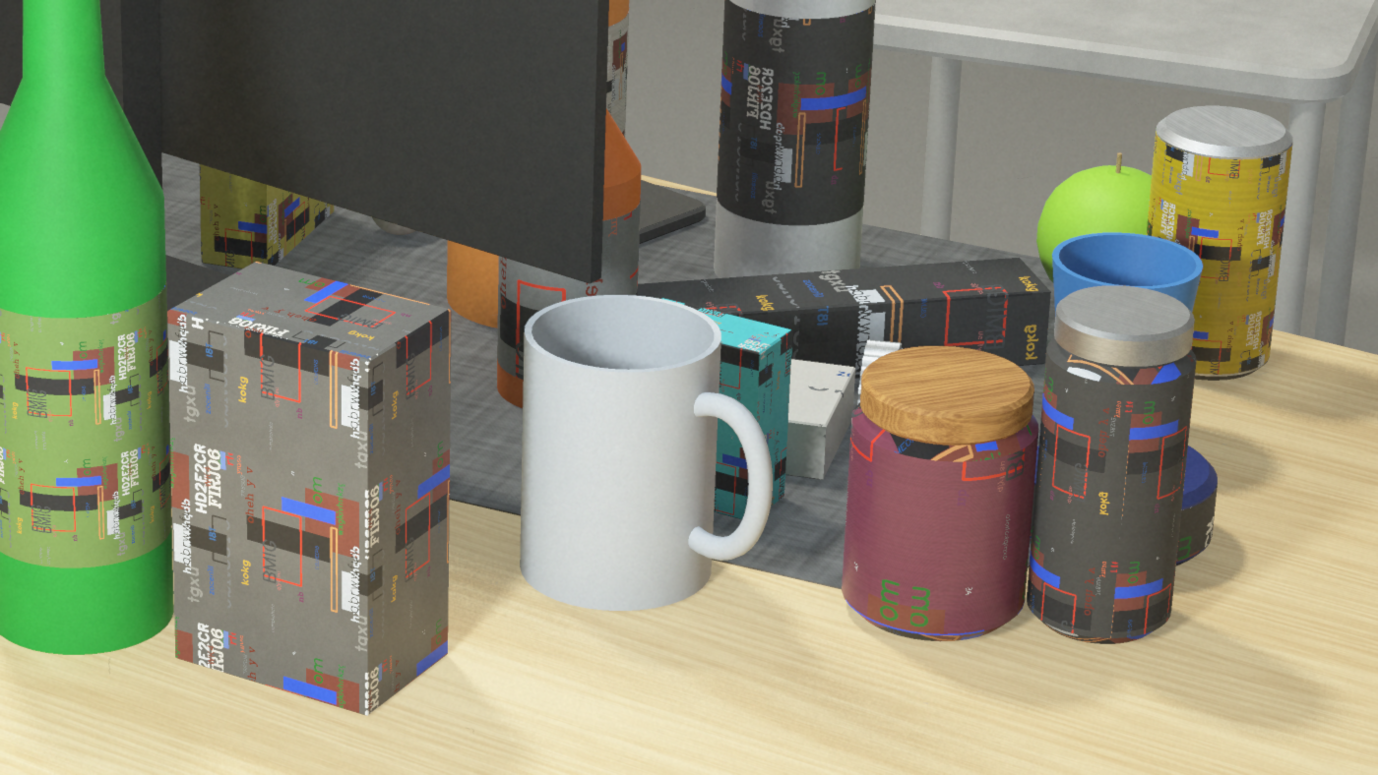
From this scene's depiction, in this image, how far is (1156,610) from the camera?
5.107 feet

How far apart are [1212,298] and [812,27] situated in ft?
0.782

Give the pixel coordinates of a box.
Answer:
[310,484]

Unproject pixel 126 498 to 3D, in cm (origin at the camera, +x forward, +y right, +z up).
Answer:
(150.0, -22.8, -4.5)

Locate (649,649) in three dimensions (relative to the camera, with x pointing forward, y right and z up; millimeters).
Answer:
(1542, -17, -109)

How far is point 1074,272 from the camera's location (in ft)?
5.606

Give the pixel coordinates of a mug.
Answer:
(628, 453)

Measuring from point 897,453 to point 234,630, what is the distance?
279mm

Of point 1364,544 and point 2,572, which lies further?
point 1364,544

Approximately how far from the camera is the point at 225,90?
170.7cm

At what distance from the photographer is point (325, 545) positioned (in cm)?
146.0

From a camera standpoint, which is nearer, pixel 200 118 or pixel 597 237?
pixel 597 237

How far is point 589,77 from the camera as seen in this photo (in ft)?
5.178

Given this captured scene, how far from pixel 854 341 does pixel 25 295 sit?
48.0 centimetres

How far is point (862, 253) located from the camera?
6.412 ft

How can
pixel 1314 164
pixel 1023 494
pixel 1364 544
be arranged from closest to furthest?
1. pixel 1023 494
2. pixel 1364 544
3. pixel 1314 164

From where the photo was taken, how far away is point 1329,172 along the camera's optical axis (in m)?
4.057

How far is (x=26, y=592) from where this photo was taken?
1.512 m

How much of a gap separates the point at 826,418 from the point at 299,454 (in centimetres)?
32.4
